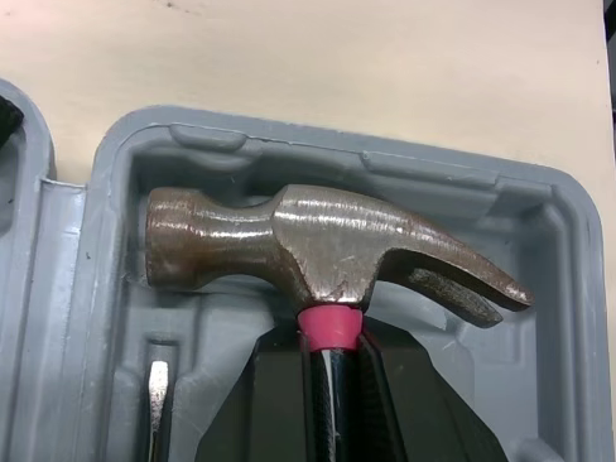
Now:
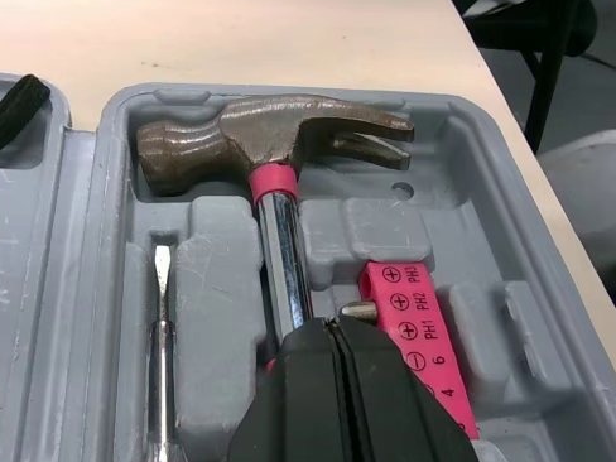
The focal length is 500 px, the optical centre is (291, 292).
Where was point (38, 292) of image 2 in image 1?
[3, 442]
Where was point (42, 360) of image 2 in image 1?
out of view
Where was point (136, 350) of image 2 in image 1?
out of view
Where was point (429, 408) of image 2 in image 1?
on the gripper
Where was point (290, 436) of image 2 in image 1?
on the gripper
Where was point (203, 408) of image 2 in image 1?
out of view
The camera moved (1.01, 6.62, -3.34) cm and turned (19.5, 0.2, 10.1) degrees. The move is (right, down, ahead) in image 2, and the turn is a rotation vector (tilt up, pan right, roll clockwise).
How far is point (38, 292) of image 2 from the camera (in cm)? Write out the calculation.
In image 1: (3, 442)
Lens distortion: small
Without the rotation = (3, 442) rotated by (-19.5, -0.2, -10.1) degrees = (-6, 722)
Disparity in y = 722 - 292 = 430 px
Pixels from centre = 722 - 292 = 430 px
Depth = (focal length * move down - pixels from centre * move ahead) / disparity = (500 * 6.62 - 430 * (-3.34)) / 430 = (3310 - (-1436.2)) / 430 = 4746.2 / 430 = 11.0 cm
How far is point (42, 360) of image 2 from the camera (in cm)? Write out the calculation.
In image 1: out of view, so can't triangulate
Depth: about 10.3 cm
